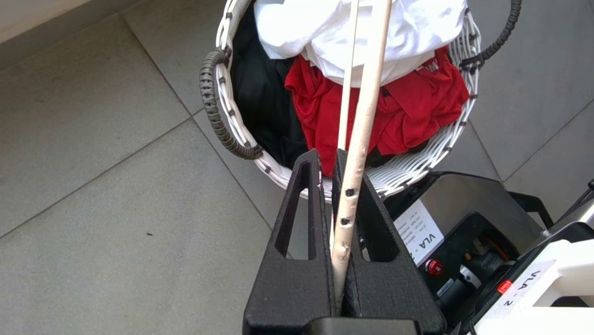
[INFO] the point at <327, 130> depth estimate: 0.441 meters.
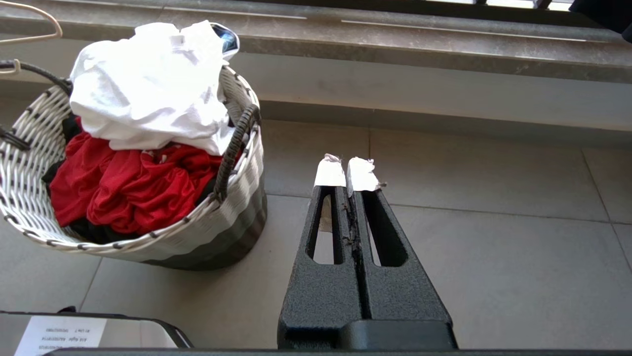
[INFO] the point at <24, 135> depth estimate: 0.494 meters.
